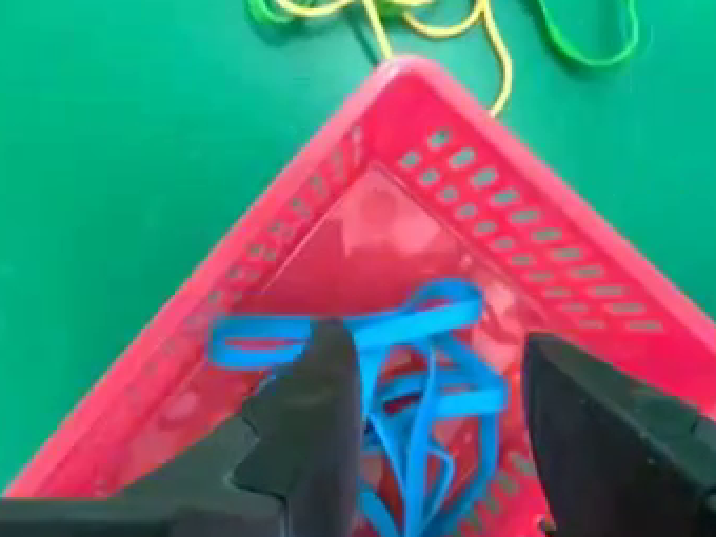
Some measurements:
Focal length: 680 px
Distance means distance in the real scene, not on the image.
Operator: Please estimate how far point (70, 257) lies from point (167, 380). A rough figure will do. Don't use digits.
Robot: forty-seven millimetres
Operator: I want to know how far point (22, 20) is from the red basket @ (548, 257). A rough figure will do. Don't use digits.
Robot: one hundred fifty-five millimetres
Operator: Depth reading at point (144, 114)? A rough figure will do. Don't use digits.
Robot: one hundred ninety-two millimetres
Operator: distance camera the red basket @ (548, 257)
A rough figure will do. Don't use digits.
Robot: one hundred seventy-five millimetres
Operator: Less than 410 millimetres between the lens and point (70, 257)? Write 1 for yes and 0 for no.
Robot: 1
Operator: What's the distance from my viewpoint to point (239, 131)? A rough figure will do. Don't use digits.
Robot: one hundred ninety-five millimetres
